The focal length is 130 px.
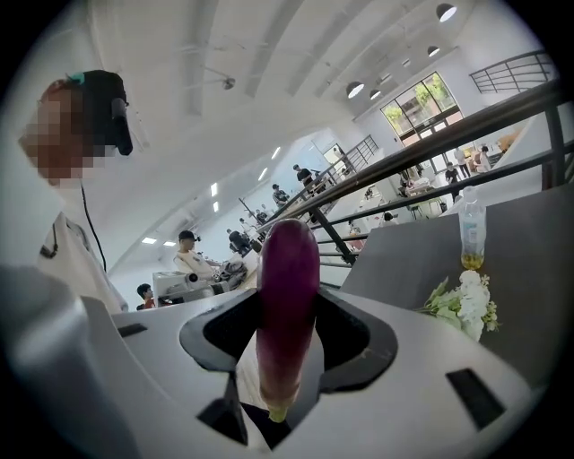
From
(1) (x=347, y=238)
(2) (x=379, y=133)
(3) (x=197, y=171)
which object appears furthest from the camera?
(2) (x=379, y=133)

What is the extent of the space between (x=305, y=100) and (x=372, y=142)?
348.1 cm

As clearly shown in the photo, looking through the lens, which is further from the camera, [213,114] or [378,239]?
[213,114]

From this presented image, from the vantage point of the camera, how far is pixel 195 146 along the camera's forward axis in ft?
6.430

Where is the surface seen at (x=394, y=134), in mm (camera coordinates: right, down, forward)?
(4574, -3896, 4183)

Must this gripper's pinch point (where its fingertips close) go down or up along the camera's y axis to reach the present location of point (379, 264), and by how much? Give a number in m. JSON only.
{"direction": "down", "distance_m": 0.092}

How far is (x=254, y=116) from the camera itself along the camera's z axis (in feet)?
8.507

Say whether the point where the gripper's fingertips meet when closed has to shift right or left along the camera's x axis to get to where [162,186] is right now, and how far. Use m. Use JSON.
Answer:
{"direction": "left", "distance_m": 1.948}

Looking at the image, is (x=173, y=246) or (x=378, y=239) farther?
(x=173, y=246)

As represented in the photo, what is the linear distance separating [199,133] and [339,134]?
4.726 m

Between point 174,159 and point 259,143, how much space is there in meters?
1.699

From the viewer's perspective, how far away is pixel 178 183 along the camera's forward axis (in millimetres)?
1797

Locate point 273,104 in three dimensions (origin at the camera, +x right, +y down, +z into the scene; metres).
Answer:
(-0.334, -3.227, 2.883)

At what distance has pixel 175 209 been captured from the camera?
1.756m

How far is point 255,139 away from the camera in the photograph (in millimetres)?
2576

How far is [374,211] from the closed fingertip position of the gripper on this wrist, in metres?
0.761

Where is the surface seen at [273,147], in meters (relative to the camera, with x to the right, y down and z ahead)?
(-0.285, -1.770, 2.811)

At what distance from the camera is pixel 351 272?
0.503 metres

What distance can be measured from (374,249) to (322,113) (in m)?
5.232

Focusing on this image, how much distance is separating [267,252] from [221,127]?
10.409 ft

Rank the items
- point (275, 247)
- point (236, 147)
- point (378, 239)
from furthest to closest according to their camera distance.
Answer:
point (236, 147), point (378, 239), point (275, 247)

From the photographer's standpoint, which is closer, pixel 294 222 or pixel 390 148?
pixel 294 222

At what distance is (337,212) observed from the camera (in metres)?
3.359

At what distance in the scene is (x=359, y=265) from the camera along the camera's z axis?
0.503 m

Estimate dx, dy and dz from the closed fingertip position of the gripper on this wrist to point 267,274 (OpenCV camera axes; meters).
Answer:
(-0.007, -0.017, -0.012)

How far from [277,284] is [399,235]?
591 millimetres

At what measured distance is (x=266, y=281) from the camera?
3.70 inches
